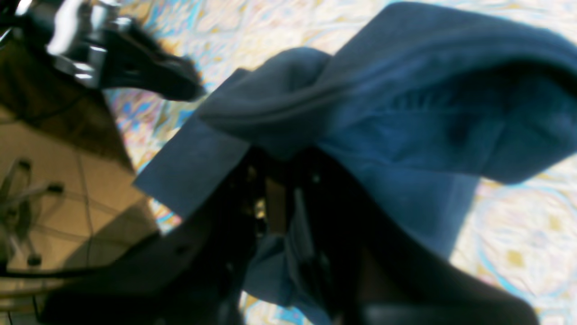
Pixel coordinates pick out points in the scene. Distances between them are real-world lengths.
The point at (538, 280) and the point at (527, 250) are 2.2 centimetres apart.
The distance of the point at (171, 81) from the point at (279, 50) is about 13.3 centimetres.
The point at (538, 280) lies at roughly 18.4 centimetres from the camera.
Measured from the camera, the point at (279, 50) is 30.8 centimetres away.
The depth at the point at (495, 182) is 20.9 centimetres.
